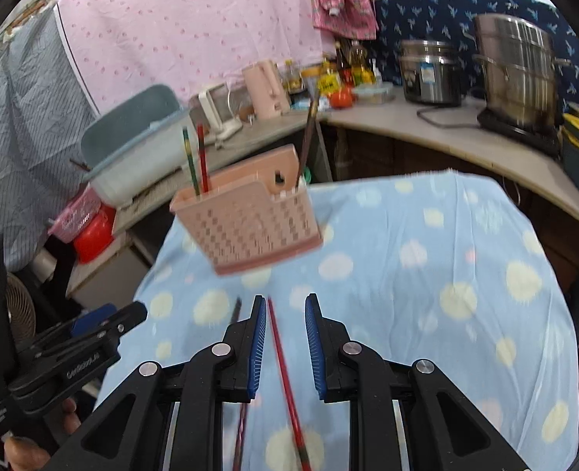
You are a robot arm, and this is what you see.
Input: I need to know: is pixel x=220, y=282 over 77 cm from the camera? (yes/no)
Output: no
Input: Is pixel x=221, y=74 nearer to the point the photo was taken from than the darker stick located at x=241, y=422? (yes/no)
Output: no
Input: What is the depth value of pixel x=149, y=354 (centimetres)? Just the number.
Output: 29.4
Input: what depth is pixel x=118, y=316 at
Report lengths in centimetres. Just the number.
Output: 14.1
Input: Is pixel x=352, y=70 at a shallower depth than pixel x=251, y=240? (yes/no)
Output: no
